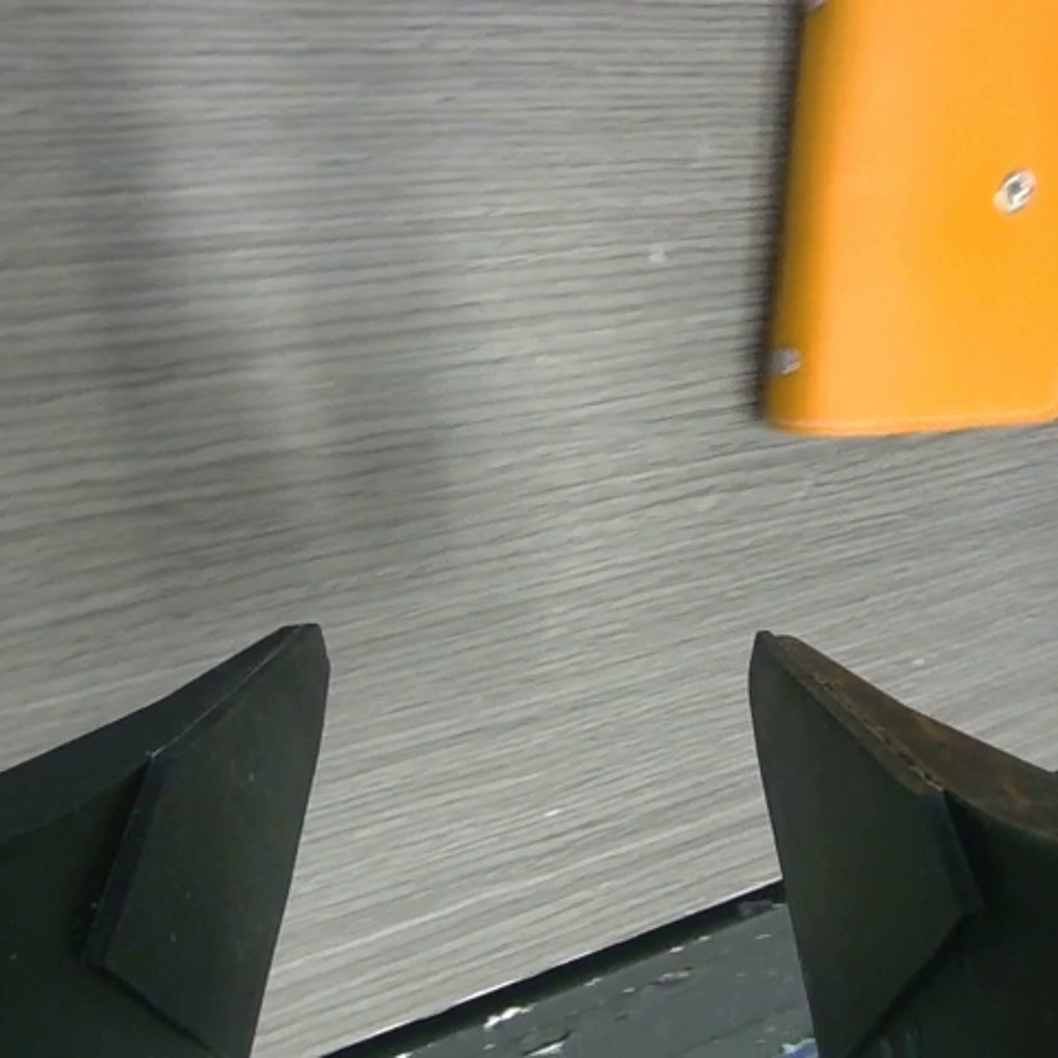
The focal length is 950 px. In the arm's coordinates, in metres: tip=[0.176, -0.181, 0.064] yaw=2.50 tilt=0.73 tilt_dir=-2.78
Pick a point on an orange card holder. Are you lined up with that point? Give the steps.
Orange card holder: at (957, 89)
Where the gripper would land, going straight down: (422, 557)
Offset right in the image ≈ 0.110 m
Offset up in the image ≈ 0.093 m
Image right, in the arm's axes = (cos(yaw), sin(yaw)) = (cos(2.50), sin(2.50)) = (-0.801, 0.598)
Image up, in the arm's axes = (-sin(yaw), cos(yaw)) = (-0.598, -0.801)
Move = offset right × image right + offset up × image up = 0.110 × (-0.801, 0.598) + 0.093 × (-0.598, -0.801) = (-0.144, -0.009) m
Target = tip + move = (0.176, -0.181) + (-0.144, -0.009) = (0.032, -0.190) m
Distance to move = √((-0.144)² + (-0.009)²) = 0.144 m
Lined up (within 0.02 m)? 0.144 ≥ 0.02, so no
